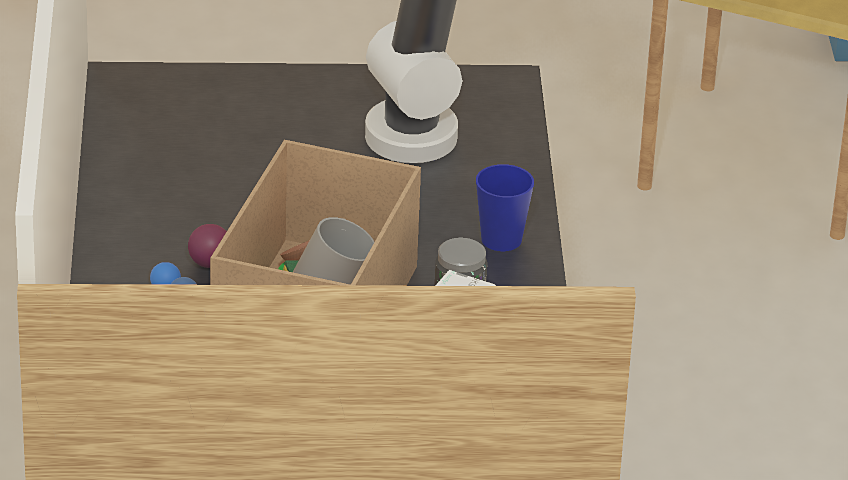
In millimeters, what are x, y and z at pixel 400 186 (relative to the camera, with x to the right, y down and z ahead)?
(-33, -74, 4654)

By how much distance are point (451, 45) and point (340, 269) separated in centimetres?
228.7

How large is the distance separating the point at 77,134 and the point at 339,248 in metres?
0.51

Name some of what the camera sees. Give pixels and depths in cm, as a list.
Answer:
- cup (503, 205): 470.9 cm

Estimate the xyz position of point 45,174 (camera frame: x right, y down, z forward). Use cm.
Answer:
(-46.5, -8.0, 410.7)

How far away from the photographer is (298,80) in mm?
5115

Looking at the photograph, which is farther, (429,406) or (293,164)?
(293,164)

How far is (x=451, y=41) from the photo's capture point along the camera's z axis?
673.5 centimetres

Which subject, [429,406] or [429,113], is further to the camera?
[429,113]

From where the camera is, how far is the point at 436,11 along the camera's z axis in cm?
482.9

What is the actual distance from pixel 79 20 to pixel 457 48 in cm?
191.6

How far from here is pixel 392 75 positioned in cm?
487.2

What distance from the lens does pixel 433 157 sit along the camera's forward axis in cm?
494.0

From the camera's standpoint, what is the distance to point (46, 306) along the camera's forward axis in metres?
3.92

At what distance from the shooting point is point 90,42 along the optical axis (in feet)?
21.93

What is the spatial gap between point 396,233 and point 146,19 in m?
2.30

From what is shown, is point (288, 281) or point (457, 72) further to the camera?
point (457, 72)

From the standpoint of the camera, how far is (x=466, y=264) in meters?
4.54
